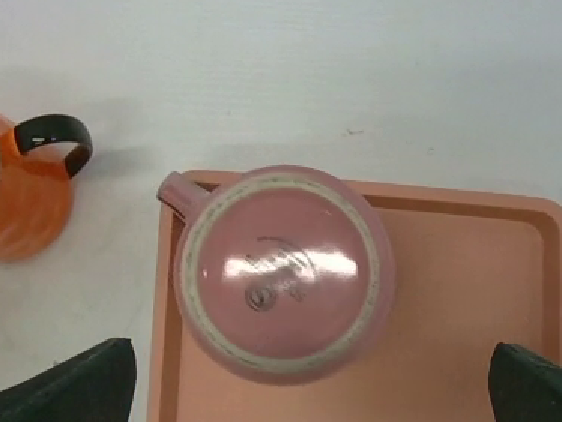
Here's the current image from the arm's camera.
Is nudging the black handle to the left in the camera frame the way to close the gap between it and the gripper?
no
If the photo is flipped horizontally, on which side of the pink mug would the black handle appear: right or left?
right
